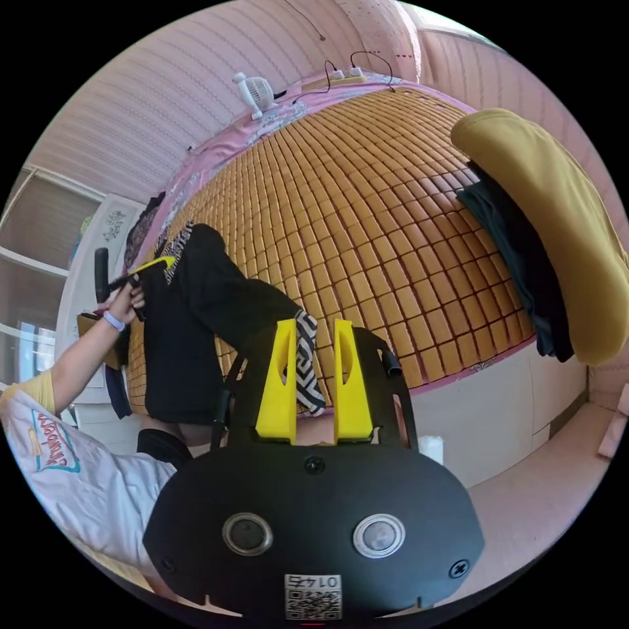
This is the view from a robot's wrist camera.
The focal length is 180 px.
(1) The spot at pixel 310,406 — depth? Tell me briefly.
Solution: Around 20.1 cm.
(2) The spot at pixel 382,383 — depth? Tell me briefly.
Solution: Around 7.4 cm.
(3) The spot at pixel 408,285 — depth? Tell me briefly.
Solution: Around 18.6 cm.
